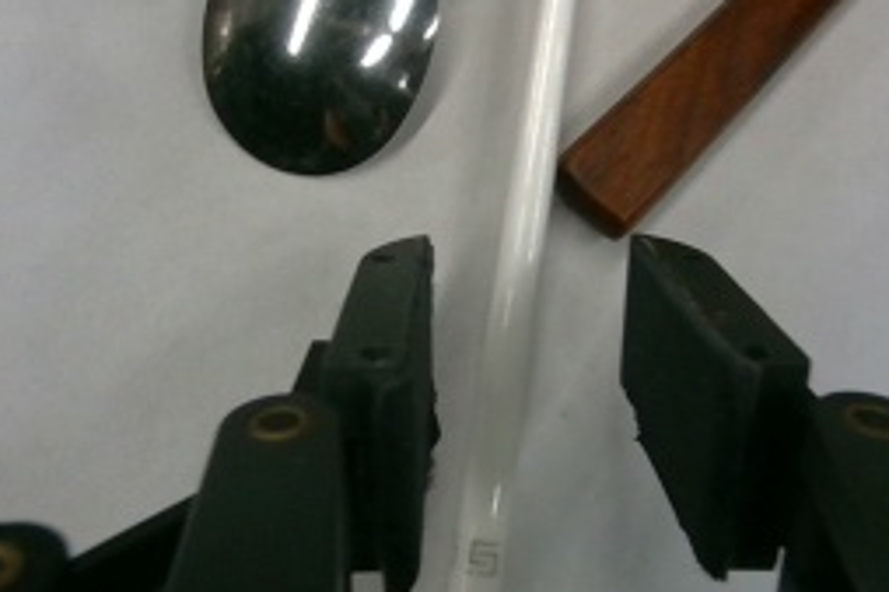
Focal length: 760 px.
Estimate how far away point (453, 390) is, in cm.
12.3
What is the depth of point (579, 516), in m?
0.121
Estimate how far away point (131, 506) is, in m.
0.116
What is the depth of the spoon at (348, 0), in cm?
12.1
